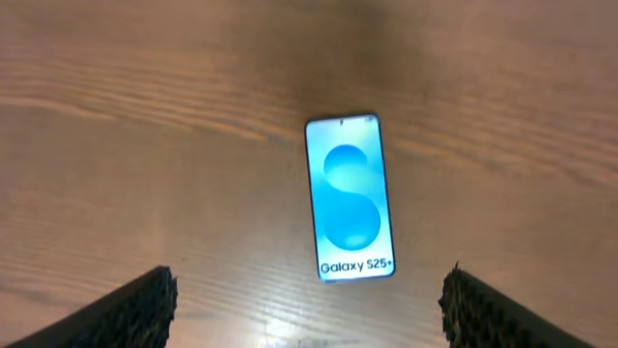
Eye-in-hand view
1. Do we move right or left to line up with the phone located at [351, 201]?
right
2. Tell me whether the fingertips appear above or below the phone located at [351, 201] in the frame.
below
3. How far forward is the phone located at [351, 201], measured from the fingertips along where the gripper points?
about 194 millimeters
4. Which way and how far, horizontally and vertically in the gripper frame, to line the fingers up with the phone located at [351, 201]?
40 millimeters to the right; 87 millimeters down
